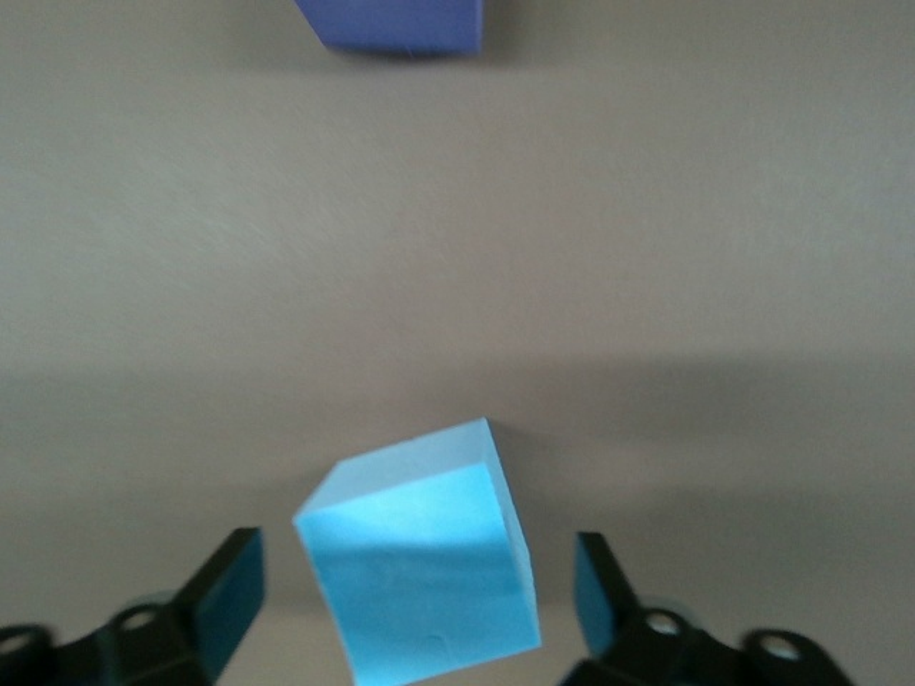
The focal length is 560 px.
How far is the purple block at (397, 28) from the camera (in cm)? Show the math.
Real size ≈ 5.7 cm
Edge pixels: (312, 28), (482, 28)
Size in the image = 482 − 312 = 170 px
Depth = focal length × real size / size in the image = 560 × 5.7 / 170 = 18.8 cm
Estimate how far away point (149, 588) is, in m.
0.229
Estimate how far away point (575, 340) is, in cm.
21.5
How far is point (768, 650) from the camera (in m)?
0.096
